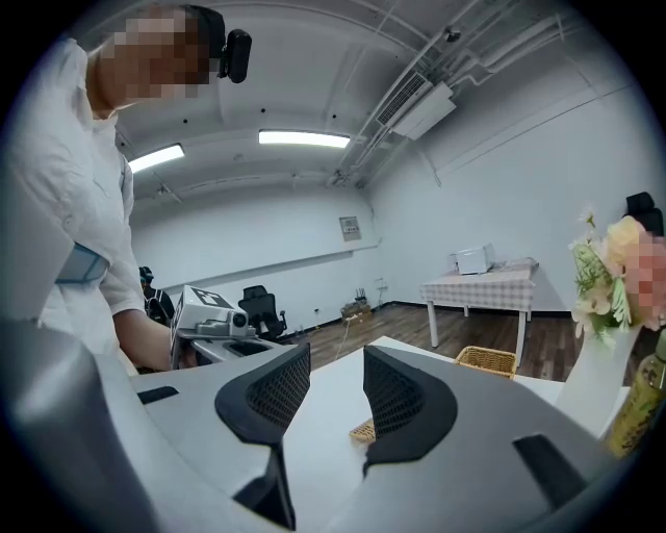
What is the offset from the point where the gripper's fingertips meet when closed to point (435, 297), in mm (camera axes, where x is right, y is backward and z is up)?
(1009, -1261, -234)

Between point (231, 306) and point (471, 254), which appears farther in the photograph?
point (471, 254)

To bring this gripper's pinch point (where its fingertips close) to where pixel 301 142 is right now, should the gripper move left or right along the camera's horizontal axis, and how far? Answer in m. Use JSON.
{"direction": "left", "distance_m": 0.373}

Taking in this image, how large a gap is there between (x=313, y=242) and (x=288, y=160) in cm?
155.6

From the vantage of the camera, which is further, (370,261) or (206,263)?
(370,261)

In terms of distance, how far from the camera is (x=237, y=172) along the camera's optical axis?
2149mm

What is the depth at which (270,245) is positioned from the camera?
2594mm

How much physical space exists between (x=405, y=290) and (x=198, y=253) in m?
3.813

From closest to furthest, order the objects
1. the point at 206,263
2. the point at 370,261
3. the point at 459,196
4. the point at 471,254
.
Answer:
the point at 471,254 → the point at 459,196 → the point at 206,263 → the point at 370,261

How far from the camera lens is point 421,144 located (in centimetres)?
190.5

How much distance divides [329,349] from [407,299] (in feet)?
6.046

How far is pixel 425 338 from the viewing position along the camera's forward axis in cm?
165.0

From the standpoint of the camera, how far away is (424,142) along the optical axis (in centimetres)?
186.3

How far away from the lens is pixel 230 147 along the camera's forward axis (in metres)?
1.719

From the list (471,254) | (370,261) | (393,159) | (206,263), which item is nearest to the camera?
(471,254)

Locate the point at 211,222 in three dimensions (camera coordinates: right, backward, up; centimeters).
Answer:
(-206.6, -224.9, 77.9)

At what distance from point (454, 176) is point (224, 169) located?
11.562ft

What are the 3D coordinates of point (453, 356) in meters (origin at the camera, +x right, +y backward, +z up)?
(1.153, -1.173, -0.851)

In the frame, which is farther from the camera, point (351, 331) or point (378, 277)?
point (378, 277)

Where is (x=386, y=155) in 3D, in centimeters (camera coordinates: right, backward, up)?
(101.6, -252.5, 212.3)

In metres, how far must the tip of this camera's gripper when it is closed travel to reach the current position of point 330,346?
2.257

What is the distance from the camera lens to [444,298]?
1.274 m

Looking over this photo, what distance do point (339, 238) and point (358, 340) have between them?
6.198ft

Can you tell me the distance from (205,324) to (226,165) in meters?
3.008

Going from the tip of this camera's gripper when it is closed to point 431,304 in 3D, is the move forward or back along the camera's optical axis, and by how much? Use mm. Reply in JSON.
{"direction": "forward", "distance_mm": 1328}

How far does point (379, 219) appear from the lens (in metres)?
3.235

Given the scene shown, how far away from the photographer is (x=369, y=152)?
229.4 centimetres
